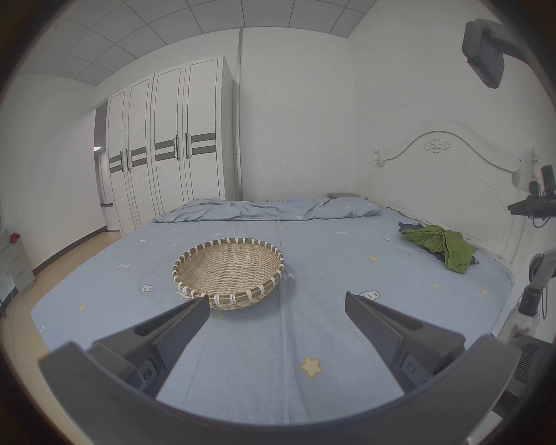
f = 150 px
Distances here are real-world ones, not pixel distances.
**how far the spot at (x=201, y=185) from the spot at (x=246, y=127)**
0.92 m

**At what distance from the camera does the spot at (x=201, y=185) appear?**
1.33 m

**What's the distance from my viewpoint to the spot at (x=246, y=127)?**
1.63 m

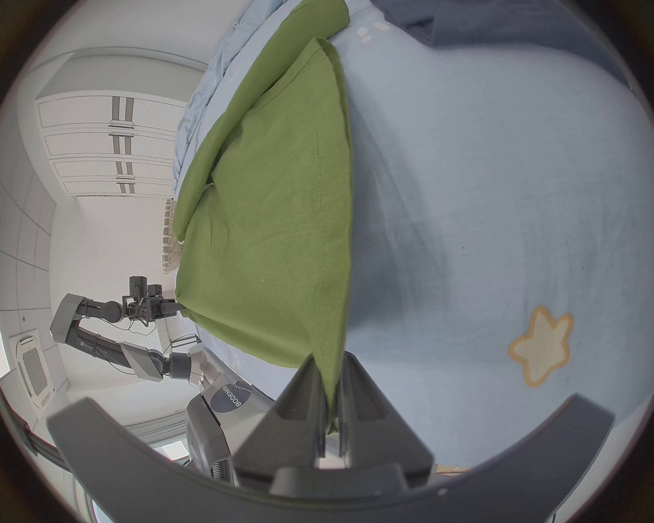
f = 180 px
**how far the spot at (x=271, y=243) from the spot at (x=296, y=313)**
0.06 m

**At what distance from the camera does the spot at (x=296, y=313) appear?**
0.12 m

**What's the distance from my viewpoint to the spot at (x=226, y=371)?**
0.31 m

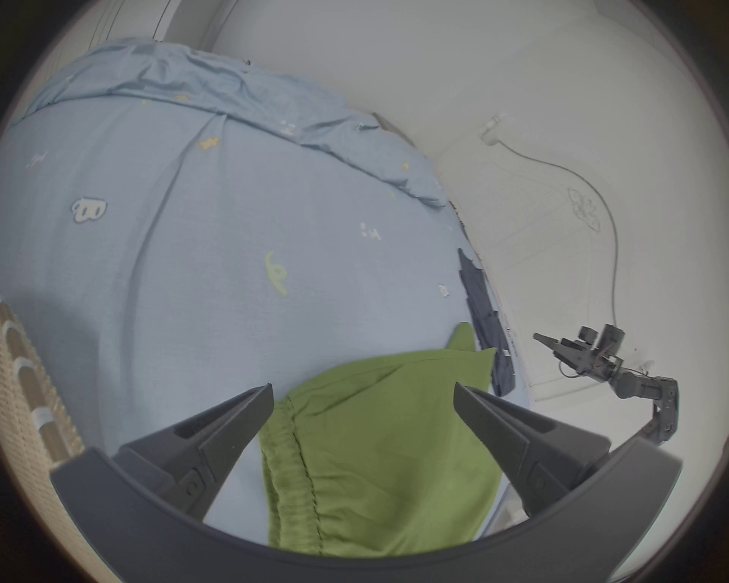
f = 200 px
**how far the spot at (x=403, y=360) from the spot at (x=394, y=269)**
0.16 m

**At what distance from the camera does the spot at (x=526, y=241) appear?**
0.71 m

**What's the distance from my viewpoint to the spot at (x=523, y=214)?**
0.72 m

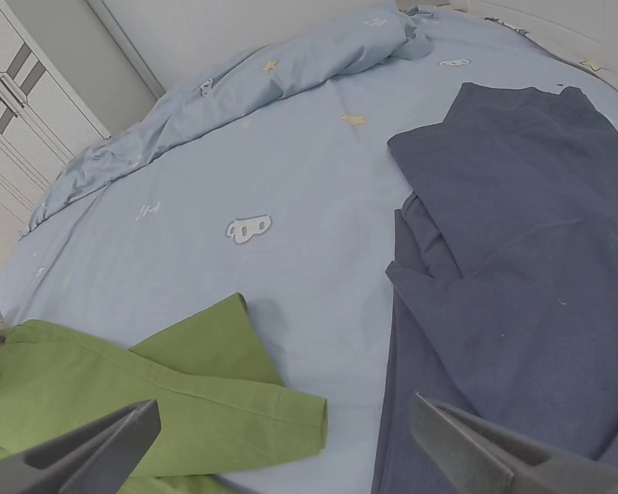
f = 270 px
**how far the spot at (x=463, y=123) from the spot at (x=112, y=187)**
0.71 m

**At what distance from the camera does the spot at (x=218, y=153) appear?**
0.42 m

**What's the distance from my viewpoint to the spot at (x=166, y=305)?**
0.24 m

